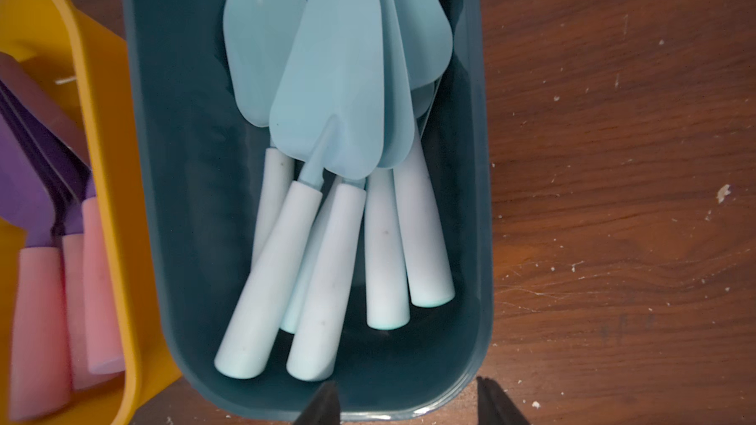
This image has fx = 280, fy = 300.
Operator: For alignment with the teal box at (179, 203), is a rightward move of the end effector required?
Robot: No.
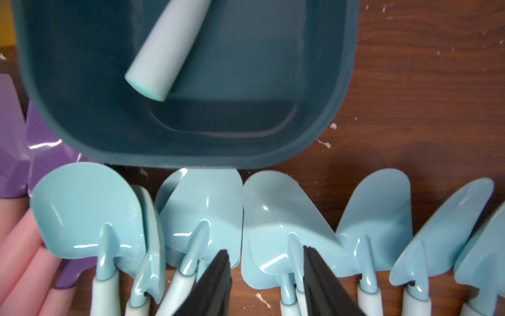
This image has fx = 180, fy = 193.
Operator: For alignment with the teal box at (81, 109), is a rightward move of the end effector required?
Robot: No.
